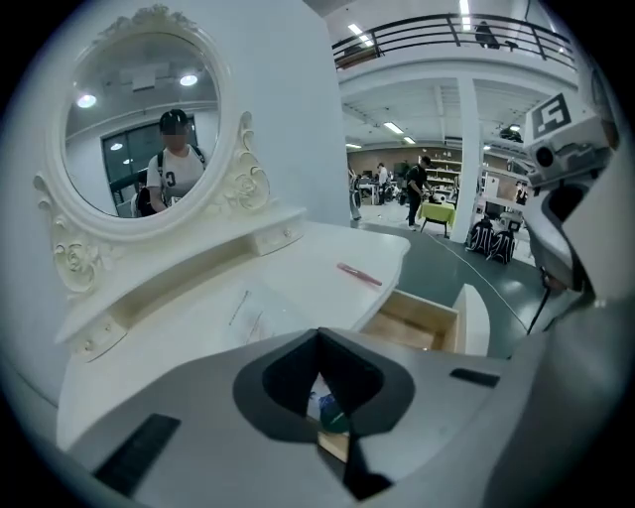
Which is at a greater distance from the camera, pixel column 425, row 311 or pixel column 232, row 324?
Pixel column 425, row 311.
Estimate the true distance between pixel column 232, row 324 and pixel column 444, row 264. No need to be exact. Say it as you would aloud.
Two thousand eight millimetres.
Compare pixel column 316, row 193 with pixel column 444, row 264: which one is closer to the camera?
Pixel column 316, row 193.
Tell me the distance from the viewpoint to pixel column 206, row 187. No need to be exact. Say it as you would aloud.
Three hundred twenty-four millimetres.
